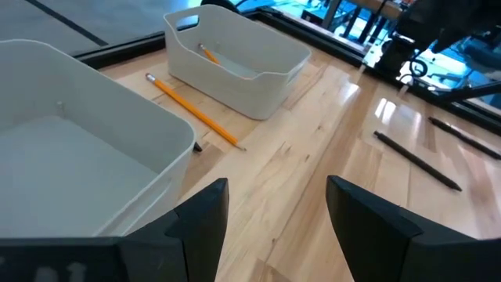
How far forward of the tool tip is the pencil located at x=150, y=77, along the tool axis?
About 27.7 centimetres.
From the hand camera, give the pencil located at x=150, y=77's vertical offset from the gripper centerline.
Up by 2.0 centimetres.
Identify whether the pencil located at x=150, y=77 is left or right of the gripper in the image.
Left.
